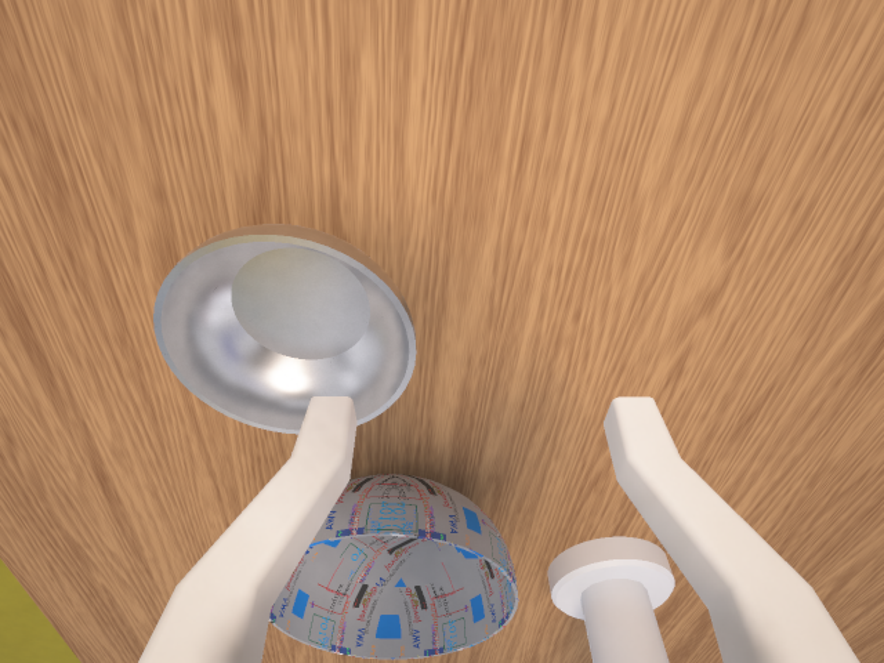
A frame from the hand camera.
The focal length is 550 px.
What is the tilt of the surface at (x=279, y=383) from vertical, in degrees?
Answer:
45
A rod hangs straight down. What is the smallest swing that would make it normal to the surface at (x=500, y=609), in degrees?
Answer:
87
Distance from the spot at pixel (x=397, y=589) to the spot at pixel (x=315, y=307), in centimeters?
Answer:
23.9
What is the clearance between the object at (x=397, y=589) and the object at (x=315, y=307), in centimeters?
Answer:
4.9
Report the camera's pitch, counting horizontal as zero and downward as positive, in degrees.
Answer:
52
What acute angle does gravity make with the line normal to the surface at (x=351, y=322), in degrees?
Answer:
0
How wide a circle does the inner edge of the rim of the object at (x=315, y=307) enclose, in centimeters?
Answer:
10.4
